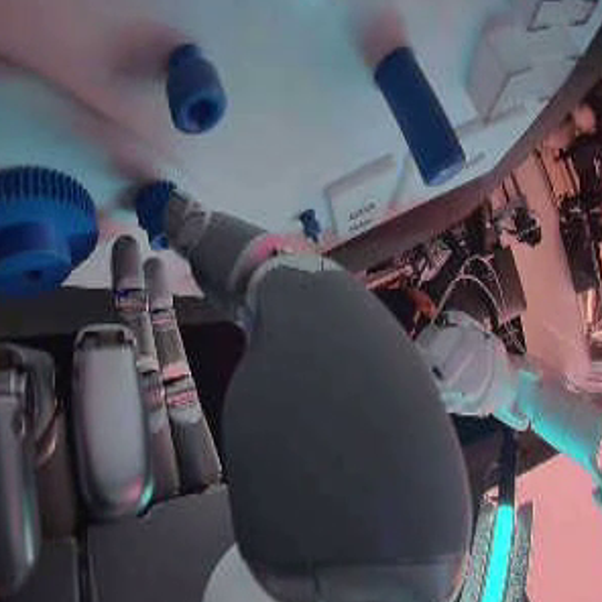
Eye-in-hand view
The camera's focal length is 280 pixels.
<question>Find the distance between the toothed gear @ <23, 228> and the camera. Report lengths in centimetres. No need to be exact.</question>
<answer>6 cm</answer>
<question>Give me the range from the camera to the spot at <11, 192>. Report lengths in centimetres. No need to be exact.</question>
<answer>5 cm</answer>
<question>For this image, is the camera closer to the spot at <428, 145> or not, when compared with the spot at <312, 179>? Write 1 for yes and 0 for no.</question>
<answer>1</answer>
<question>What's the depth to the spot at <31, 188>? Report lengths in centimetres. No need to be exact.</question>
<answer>6 cm</answer>
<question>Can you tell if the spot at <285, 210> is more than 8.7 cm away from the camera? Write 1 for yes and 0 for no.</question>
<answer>1</answer>
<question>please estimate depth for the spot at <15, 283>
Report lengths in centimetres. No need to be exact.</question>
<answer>7 cm</answer>
